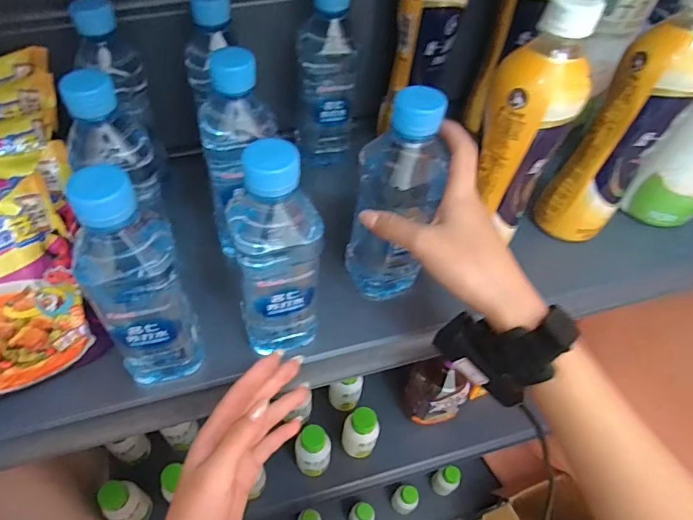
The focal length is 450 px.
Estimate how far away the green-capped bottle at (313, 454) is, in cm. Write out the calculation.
Edge pixels: (313, 424), (313, 477)
Real span ≈ 9.0 cm
Span in the image = 477 − 424 = 53 px
Distance = focal length × real span ÷ span in the image = 450 × 9.0 ÷ 53 = 76.4 cm
